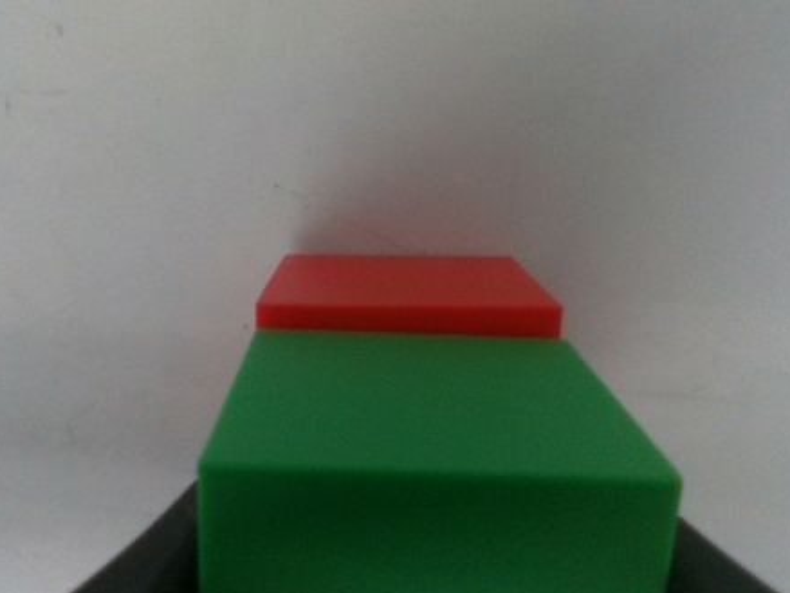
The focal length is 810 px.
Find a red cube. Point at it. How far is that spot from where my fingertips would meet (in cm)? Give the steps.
Where the fingertips would meet: pixel (404, 548), depth: about 11.9 cm
Red cube: pixel (410, 294), depth: about 14.3 cm
Ahead = object depth - fingertip depth = 14.3 - 11.9 = 2.4 cm
Right of the fingertips: about 0.3 cm
Down from the fingertips: about -3.8 cm
Straight-line distance = sqrt(ahead^2 + right^2 + down^2) = sqrt(2.4^2 + 0.3^2 + (-3.8)^2) = 4.5 cm
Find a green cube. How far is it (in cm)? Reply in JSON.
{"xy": [440, 487], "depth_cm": 9.0}
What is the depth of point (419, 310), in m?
0.137
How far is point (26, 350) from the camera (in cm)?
17.8
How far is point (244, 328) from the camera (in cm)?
17.5
